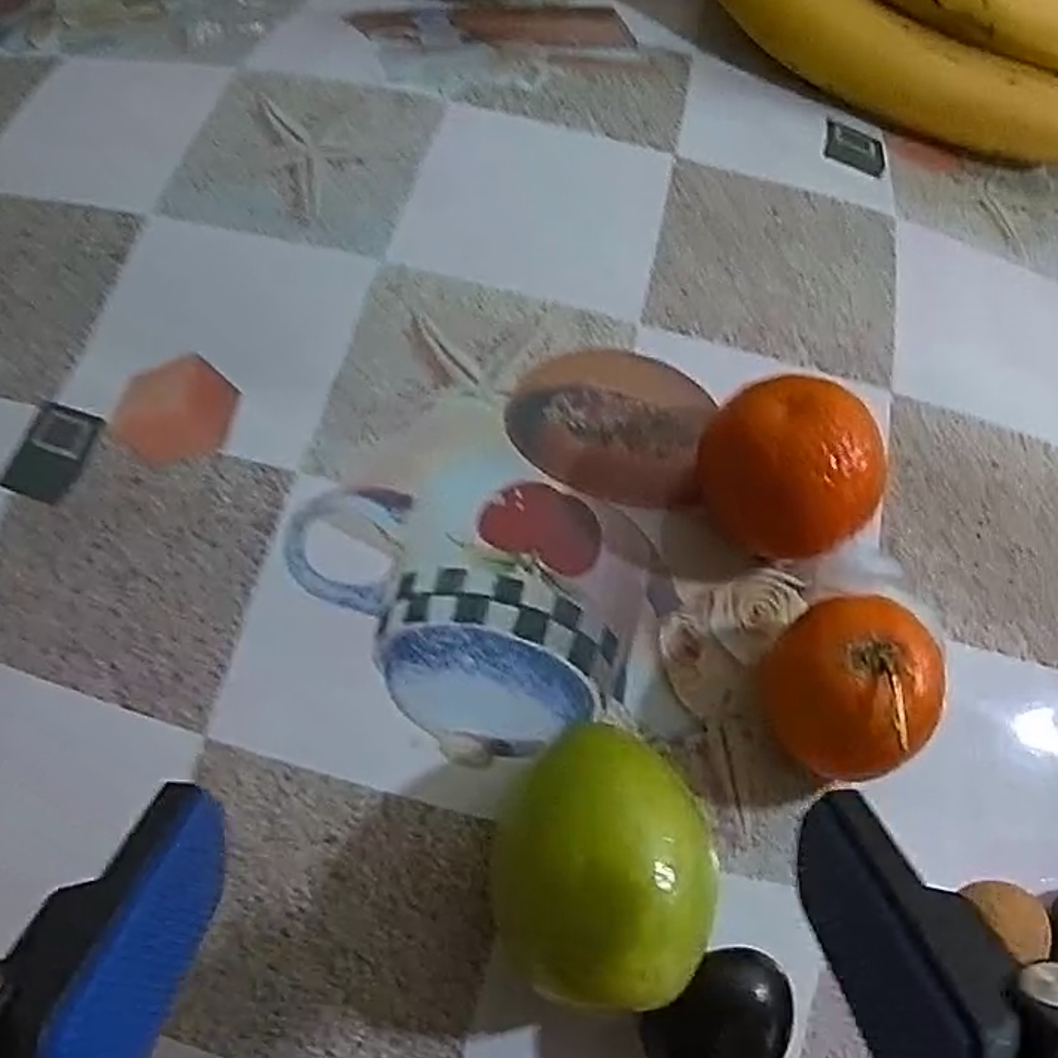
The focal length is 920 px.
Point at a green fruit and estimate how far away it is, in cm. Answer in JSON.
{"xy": [606, 866], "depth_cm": 13.8}
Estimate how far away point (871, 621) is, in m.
0.16
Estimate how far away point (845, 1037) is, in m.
0.16
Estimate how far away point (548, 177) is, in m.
0.24
